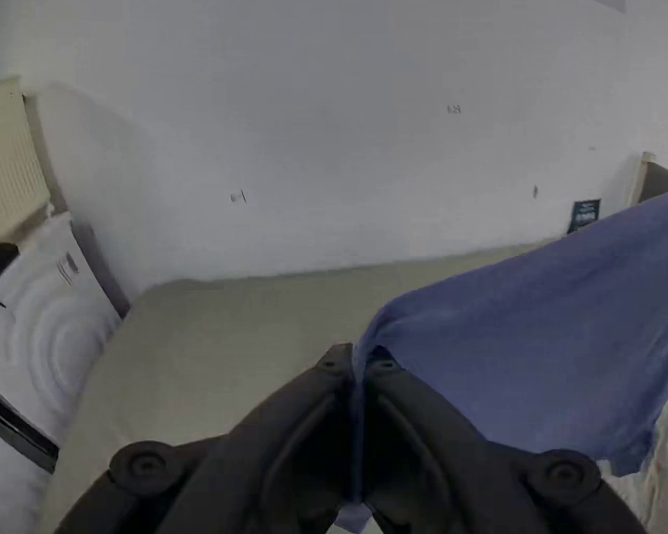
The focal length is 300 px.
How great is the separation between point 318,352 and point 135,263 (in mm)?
800

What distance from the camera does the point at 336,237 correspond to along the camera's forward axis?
93.9 cm

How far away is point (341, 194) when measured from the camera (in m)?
0.85

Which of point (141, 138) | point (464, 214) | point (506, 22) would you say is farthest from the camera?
point (464, 214)

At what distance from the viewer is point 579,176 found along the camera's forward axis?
82.5 cm

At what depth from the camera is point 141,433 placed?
1.718 ft

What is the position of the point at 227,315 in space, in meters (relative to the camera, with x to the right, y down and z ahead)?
(-0.310, 0.146, 0.837)

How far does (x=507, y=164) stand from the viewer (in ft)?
2.63

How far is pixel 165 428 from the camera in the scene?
54.3 centimetres

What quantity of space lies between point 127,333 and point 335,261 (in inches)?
28.30

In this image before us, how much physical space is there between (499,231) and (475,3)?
2.484 feet

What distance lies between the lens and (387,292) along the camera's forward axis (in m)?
0.85

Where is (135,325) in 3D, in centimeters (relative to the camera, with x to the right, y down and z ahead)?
(-62.2, 20.4, 80.7)

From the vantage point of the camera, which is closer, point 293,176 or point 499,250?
point 293,176

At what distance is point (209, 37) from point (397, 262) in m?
0.88

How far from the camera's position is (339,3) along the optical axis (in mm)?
534

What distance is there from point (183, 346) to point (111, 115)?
0.72m

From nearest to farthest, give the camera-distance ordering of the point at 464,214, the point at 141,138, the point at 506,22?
the point at 506,22, the point at 141,138, the point at 464,214

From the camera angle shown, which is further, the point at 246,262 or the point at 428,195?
the point at 246,262

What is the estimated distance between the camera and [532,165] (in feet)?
2.63

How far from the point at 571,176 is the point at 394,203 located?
70.0 centimetres

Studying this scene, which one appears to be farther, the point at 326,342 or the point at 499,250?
the point at 499,250

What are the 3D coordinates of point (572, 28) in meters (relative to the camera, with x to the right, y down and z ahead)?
(0.745, -0.725, 0.509)
